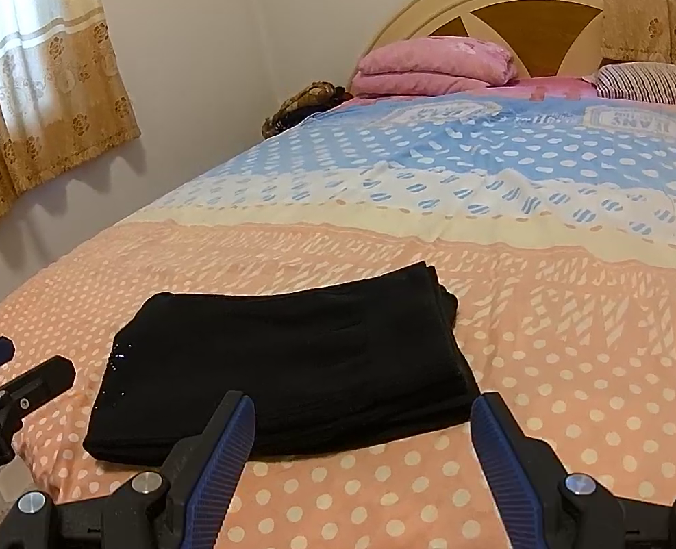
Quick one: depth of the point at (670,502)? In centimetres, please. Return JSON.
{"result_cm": 14}
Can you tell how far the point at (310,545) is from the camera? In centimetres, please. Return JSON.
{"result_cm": 19}
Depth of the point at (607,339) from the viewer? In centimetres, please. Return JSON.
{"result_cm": 26}
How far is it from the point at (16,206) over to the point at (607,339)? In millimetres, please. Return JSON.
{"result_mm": 1715}
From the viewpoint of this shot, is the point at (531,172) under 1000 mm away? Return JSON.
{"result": true}
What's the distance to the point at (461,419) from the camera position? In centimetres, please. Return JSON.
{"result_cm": 23}
